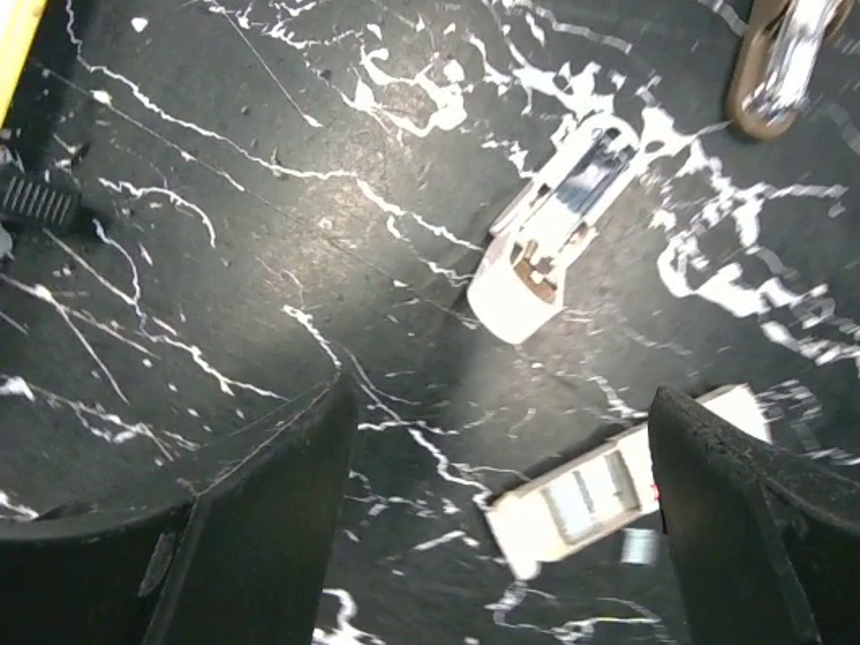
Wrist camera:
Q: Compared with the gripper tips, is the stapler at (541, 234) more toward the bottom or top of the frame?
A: top
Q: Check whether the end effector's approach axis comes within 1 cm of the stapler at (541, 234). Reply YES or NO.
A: NO
